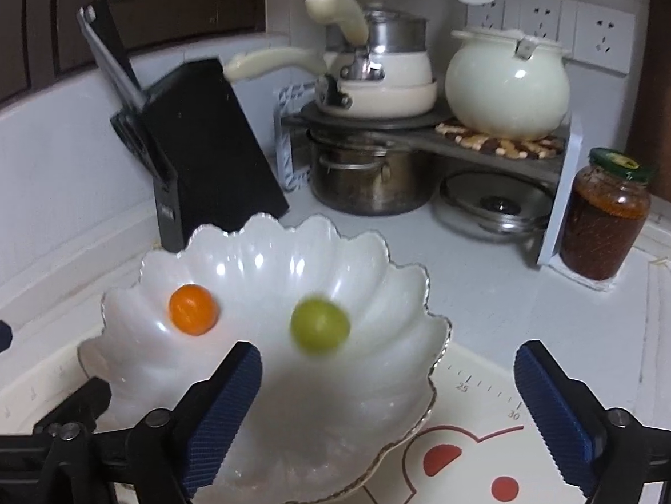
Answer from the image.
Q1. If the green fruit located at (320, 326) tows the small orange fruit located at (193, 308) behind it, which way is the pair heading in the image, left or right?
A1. right

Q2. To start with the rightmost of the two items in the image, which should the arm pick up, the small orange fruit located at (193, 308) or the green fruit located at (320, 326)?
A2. the green fruit

